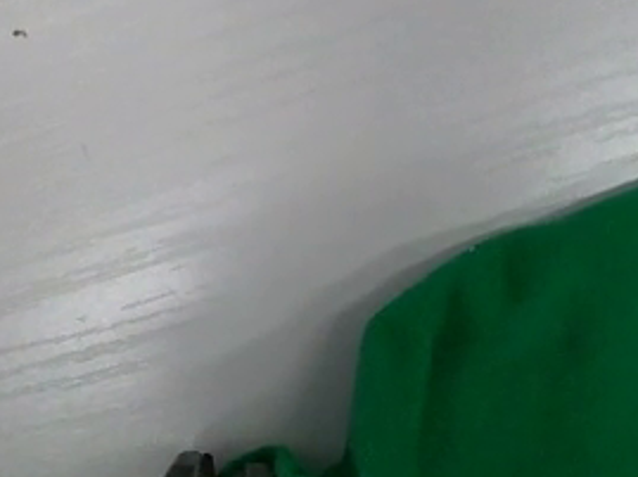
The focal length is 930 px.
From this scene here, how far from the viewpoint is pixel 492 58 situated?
0.15 metres

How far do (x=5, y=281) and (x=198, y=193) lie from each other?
0.03m

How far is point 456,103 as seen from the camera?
14.6cm

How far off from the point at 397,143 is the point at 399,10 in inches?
0.77

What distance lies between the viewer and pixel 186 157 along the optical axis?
0.15 m

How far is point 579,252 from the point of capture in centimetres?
14.4

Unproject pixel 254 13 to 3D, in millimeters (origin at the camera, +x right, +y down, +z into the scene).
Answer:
(-10, -34, 146)

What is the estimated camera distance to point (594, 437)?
0.14 m

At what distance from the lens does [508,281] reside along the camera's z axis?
146mm

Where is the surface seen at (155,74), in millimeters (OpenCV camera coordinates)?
(-25, -25, 146)

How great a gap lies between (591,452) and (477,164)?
4.8 cm

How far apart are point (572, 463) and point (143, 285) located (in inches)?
2.90

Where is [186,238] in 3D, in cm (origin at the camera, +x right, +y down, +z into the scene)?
(-2.1, 0.0, 14.7)

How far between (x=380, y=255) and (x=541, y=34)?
0.04 m

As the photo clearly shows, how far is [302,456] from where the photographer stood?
148mm

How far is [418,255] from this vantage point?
0.15 m

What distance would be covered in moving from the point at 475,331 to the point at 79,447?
0.07m

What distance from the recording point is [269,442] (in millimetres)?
148
